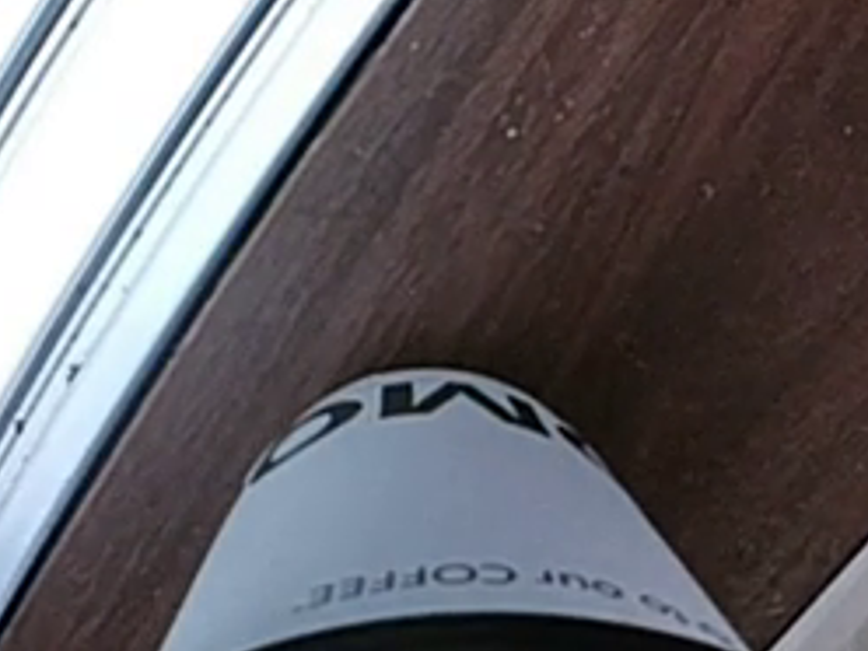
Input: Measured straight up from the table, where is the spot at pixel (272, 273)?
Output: About 0.000 m
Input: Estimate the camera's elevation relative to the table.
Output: About 0.197 m
